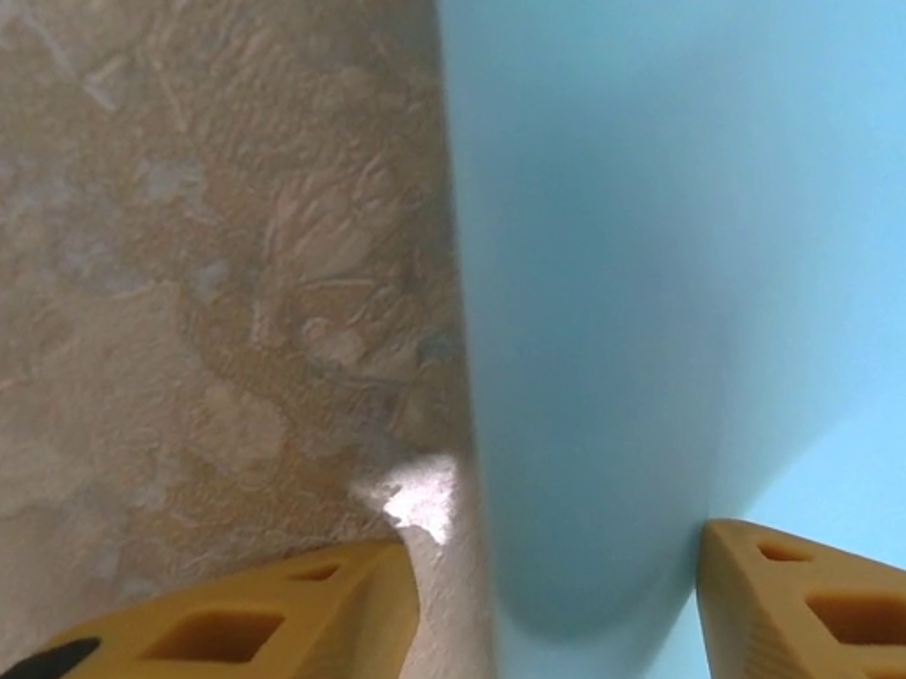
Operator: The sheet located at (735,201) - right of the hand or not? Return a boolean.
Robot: True
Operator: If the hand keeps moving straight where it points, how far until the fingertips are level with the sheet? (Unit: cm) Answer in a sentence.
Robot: Counting only the direction the gripper points, the sheet is ahead of the jaw tips by 1 centimetre.
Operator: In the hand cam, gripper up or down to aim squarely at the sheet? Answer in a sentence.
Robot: In the camera picture, the jaws need to travel toward the sheet by going up.
